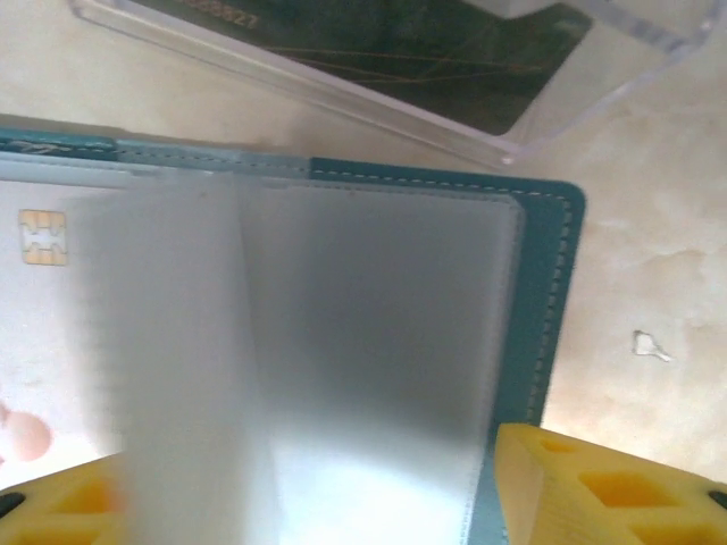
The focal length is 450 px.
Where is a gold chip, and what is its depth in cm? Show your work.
Location: (43, 236)
Edge pixels: (42, 210), (42, 265)
Size in pixels = 265 − 210 = 55 px
Physical size ≈ 1.1 cm
Depth = focal length × physical size / size in pixels = 450 × 1.1 / 55 = 9.0 cm
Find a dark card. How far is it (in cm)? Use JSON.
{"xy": [454, 45], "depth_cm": 10.0}
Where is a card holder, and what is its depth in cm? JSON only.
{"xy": [545, 284], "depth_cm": 10.5}
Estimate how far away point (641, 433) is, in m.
0.140
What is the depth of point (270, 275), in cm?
10.2
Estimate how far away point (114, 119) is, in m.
0.096
